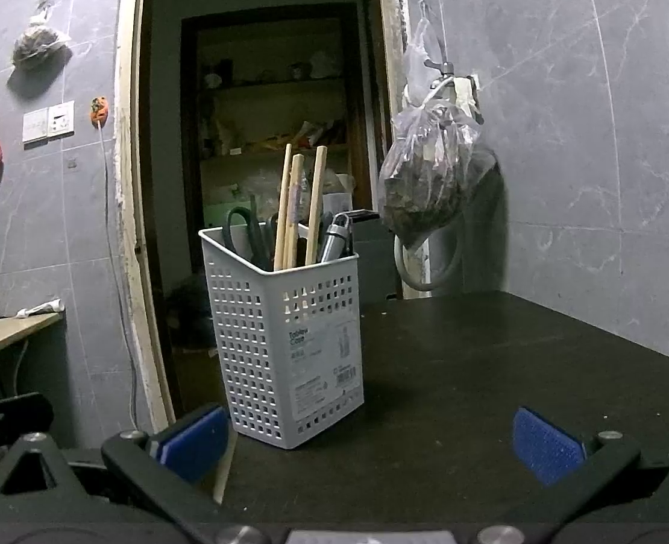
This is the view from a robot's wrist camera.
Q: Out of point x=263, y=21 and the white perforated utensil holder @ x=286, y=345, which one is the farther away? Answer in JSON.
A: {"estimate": "point x=263, y=21"}
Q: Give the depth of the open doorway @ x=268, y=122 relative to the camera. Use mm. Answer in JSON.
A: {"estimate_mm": 2288}
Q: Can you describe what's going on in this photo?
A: A gripper with blue pads faces a white perforated basket of sticks and tools on a dark table, with grey tiled walls and a doorway behind it.
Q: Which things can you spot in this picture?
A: There is a basket holding wooden sticks and scissors, a dark table, hanging plastic bags, wall switches, a doorway with shelves beyond it, and blue-padded gripper fingers.
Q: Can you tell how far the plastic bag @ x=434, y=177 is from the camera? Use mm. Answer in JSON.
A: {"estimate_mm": 802}
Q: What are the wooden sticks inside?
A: A white perforated basket
